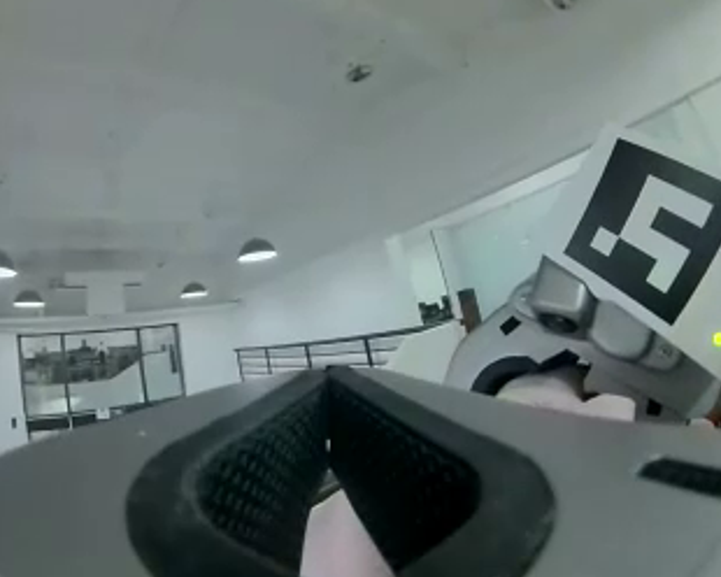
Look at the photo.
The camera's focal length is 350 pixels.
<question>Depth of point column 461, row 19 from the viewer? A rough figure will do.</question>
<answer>2.64 meters.</answer>
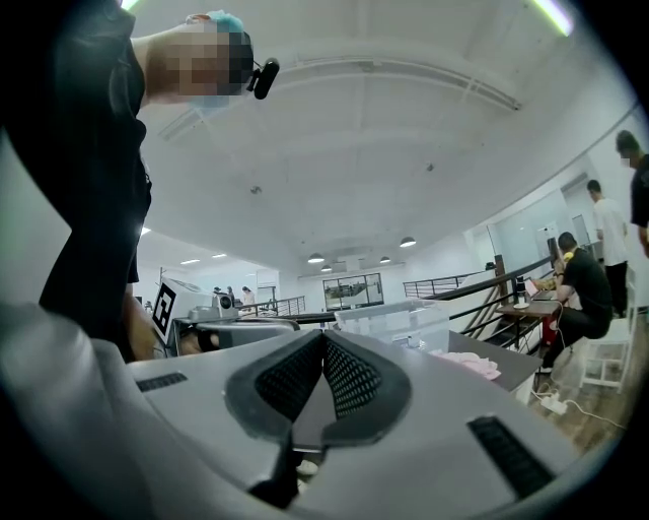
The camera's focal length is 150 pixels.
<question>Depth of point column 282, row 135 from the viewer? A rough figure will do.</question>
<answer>2.08 meters.</answer>
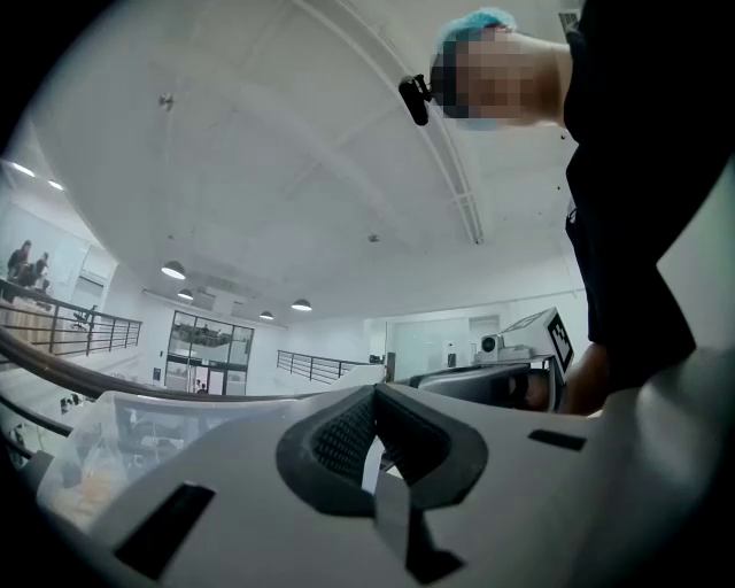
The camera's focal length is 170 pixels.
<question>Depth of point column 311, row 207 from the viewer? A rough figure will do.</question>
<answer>2.88 meters.</answer>
